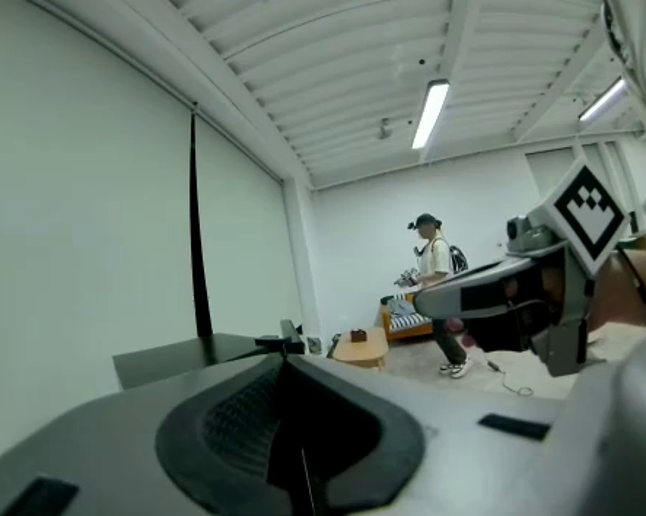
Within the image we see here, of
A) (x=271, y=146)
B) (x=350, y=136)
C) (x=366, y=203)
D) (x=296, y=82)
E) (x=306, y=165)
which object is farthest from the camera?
(x=366, y=203)

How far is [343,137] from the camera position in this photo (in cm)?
290.4

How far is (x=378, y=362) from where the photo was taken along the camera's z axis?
1911 mm

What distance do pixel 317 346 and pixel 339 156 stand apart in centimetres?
285.9

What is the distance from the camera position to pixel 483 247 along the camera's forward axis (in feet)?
12.098

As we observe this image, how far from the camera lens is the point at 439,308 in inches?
7.28

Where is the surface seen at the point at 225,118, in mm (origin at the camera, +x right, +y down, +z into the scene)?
(-816, -1224, 1581)

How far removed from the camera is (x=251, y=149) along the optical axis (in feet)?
6.994

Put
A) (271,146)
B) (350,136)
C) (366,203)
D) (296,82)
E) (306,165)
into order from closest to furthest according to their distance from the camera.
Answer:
(296,82) < (271,146) < (350,136) < (306,165) < (366,203)

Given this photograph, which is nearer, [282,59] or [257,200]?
[282,59]

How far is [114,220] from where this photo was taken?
696 millimetres

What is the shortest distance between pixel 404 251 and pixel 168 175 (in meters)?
3.667

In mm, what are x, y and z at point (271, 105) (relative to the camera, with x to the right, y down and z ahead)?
(-488, -1609, 1971)

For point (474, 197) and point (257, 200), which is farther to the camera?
point (474, 197)

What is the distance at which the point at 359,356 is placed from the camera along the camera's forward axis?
1.926 m

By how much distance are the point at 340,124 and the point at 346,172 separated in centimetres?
131.6

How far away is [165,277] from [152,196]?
0.451 meters

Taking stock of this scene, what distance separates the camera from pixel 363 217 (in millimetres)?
3951

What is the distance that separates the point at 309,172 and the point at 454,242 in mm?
2861

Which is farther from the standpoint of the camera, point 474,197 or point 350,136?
point 474,197

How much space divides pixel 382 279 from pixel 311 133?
8.605 ft

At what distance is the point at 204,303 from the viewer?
3.913ft

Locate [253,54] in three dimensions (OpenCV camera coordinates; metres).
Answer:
(-0.494, -1.638, 1.299)
